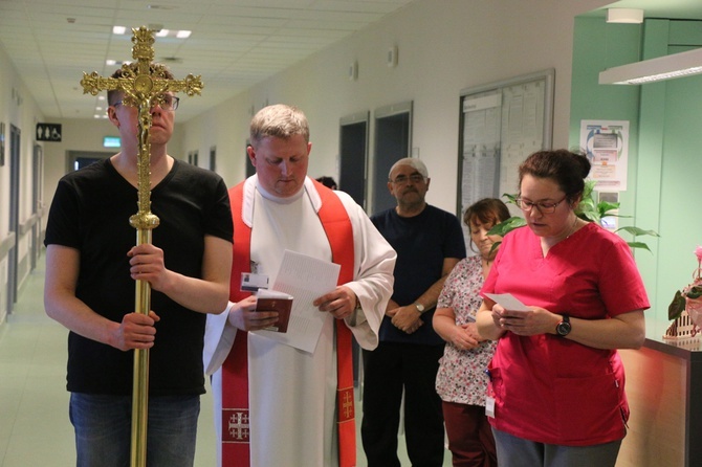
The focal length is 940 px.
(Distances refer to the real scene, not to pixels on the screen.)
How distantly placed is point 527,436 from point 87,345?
1382mm

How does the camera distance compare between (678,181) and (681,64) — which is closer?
(681,64)

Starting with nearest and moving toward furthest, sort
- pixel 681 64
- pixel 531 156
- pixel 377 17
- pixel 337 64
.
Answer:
1. pixel 531 156
2. pixel 681 64
3. pixel 377 17
4. pixel 337 64

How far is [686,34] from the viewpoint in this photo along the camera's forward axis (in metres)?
5.04

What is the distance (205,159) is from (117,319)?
17.5 m

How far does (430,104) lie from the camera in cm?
695

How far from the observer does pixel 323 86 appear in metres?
10.1

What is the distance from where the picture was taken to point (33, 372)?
7.81 meters

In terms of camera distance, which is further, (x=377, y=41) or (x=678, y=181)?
(x=377, y=41)

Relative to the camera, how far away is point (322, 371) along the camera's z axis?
304 cm

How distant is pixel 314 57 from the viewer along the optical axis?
10469 mm

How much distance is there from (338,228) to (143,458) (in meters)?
1.22

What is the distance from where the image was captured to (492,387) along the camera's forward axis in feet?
10.1

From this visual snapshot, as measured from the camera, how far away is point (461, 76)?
637 cm

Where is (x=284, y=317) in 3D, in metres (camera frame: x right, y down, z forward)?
(-0.20, 0.26, 2.87)

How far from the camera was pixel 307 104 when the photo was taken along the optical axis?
10.8 meters

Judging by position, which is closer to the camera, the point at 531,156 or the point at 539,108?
the point at 531,156

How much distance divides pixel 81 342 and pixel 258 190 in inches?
38.1

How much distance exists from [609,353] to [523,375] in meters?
0.27

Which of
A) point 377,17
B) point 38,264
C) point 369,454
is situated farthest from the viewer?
point 38,264

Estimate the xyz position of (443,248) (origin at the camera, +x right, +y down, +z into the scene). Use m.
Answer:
(0.48, 0.08, 4.90)

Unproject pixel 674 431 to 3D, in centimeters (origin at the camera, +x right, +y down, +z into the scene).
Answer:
(119, 73, 347)

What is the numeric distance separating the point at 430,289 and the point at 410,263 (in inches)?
7.0
